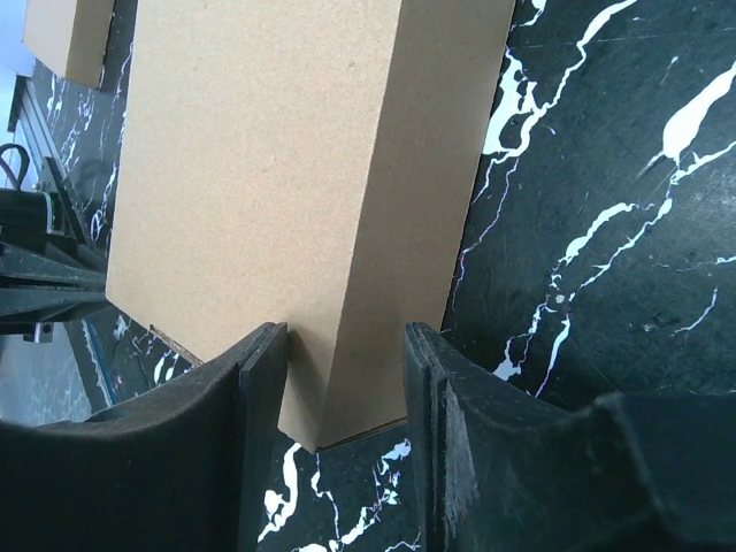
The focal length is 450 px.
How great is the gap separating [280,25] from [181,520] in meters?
0.152

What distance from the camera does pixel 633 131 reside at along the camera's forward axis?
0.138m

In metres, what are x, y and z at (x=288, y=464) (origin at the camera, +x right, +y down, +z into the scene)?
(-0.044, 0.100, 0.246)

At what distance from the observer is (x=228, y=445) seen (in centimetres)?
8.2

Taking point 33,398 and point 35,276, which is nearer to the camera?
point 35,276

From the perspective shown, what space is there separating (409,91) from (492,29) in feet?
0.165

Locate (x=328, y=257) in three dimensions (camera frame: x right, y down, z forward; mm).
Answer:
(-12, -7, 139)

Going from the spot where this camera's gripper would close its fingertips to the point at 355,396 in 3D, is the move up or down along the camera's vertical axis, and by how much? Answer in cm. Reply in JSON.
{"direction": "down", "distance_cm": 2.1}

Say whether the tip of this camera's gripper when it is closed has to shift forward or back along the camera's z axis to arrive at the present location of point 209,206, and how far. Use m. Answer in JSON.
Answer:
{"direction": "forward", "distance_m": 0.032}

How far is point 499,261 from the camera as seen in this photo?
167 millimetres

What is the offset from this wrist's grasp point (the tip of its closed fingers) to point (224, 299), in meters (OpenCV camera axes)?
(-0.047, -0.009, 0.024)

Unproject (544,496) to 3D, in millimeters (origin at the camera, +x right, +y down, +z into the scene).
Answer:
(21, 26, 53)

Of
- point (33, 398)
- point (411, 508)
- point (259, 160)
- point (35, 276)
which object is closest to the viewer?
point (259, 160)

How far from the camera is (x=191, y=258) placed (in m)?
0.190

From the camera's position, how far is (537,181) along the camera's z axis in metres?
0.158

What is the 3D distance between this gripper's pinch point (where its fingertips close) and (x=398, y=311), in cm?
2.0

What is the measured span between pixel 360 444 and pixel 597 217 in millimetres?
141

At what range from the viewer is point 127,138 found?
23.5 cm

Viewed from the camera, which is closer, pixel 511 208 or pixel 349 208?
pixel 349 208

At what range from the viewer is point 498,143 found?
16.8 cm

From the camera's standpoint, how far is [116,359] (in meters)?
0.423

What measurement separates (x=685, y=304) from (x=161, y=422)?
5.42 inches

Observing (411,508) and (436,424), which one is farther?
(411,508)

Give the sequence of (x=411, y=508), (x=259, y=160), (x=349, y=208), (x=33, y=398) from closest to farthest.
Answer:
(x=349, y=208) → (x=259, y=160) → (x=411, y=508) → (x=33, y=398)

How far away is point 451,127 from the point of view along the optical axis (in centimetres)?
15.1

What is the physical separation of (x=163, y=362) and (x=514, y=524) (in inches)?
13.32

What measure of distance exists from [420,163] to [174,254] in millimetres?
119
